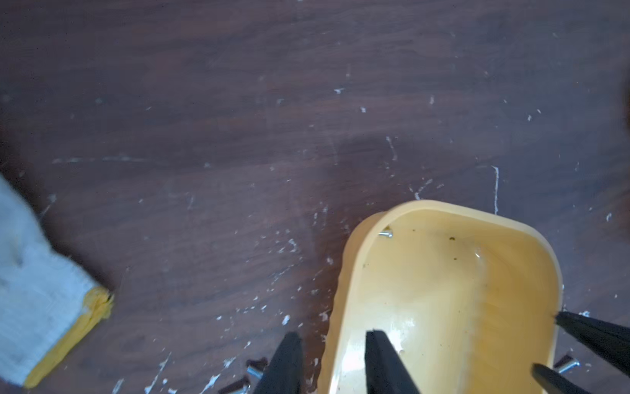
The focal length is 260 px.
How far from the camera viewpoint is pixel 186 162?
0.198 meters

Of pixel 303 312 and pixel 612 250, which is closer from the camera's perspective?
pixel 303 312

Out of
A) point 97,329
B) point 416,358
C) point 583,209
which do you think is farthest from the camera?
point 583,209

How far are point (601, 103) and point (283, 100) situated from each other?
34.9 cm

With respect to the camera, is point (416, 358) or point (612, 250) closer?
point (416, 358)

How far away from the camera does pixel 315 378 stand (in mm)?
214

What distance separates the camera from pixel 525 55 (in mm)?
249

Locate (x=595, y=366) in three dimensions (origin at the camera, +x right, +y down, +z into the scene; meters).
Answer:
(0.312, 0.176, 0.265)

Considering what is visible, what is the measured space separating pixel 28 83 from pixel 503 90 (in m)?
0.382

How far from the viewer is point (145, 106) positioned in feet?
0.635

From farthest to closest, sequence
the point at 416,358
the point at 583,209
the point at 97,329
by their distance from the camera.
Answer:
1. the point at 583,209
2. the point at 416,358
3. the point at 97,329

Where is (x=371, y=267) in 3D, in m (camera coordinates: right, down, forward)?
(0.050, 0.057, 0.221)

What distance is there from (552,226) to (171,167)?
14.27 inches

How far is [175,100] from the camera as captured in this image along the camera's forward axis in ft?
0.645

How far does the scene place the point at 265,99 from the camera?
0.207m

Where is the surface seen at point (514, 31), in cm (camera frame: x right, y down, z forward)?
(20.1, -15.6, 24.7)

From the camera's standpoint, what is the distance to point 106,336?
0.623ft

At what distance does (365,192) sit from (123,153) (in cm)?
18.4

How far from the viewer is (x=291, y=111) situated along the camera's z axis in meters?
0.211

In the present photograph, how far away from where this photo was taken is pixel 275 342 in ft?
0.685

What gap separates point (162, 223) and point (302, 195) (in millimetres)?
105
